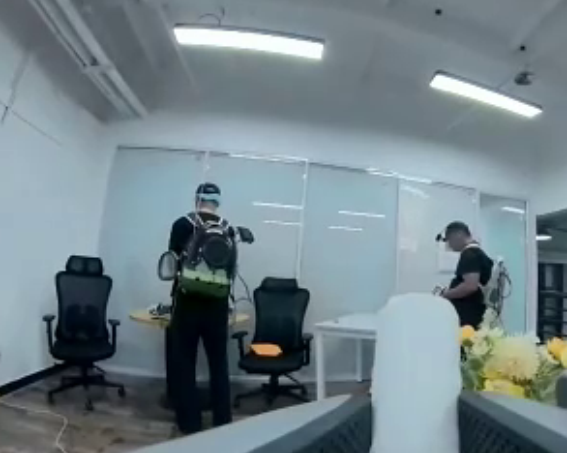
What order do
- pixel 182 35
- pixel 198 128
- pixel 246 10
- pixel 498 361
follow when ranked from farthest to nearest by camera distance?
pixel 198 128
pixel 246 10
pixel 182 35
pixel 498 361

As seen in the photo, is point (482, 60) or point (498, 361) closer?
point (498, 361)

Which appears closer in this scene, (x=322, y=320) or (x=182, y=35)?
(x=182, y=35)

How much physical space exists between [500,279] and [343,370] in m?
1.981

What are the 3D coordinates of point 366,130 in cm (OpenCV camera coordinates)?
(94.6, -119.5, 346.3)

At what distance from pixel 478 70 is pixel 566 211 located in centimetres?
224.4

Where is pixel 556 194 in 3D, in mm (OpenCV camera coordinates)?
(3575, -552, 2792)

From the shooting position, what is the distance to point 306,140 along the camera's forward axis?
11.354 ft

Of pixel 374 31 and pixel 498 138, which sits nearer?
pixel 374 31

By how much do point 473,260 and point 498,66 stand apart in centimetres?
234.2

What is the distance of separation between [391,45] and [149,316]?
3.448m

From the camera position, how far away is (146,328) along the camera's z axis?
311.9 cm

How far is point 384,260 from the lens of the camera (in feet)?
10.366

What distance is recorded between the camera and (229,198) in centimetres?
335.0

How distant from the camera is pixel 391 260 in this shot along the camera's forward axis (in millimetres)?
3154

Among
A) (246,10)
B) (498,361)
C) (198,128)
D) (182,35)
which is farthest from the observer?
(198,128)

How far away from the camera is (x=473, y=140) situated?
134.09 inches

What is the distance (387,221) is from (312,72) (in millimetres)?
2048

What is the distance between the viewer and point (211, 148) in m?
3.462

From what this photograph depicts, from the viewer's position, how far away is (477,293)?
1.800 meters

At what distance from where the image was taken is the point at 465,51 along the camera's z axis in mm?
2413

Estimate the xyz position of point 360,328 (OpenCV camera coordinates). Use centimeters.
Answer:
(53.4, 75.7, 205.7)

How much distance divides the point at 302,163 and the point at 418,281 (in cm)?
191.3
